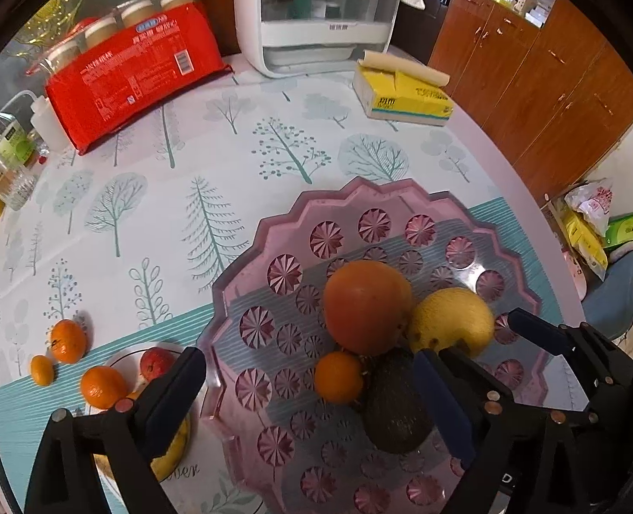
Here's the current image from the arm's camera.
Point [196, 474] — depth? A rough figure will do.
15 cm
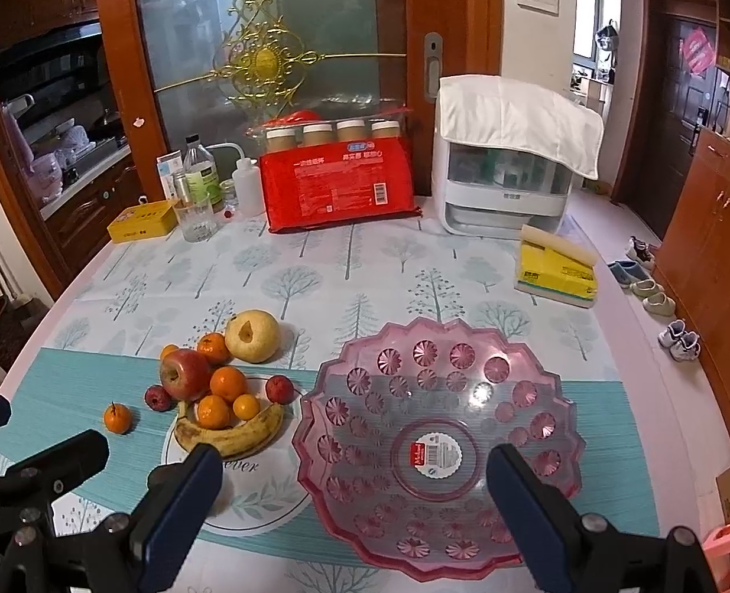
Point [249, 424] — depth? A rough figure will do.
36 cm
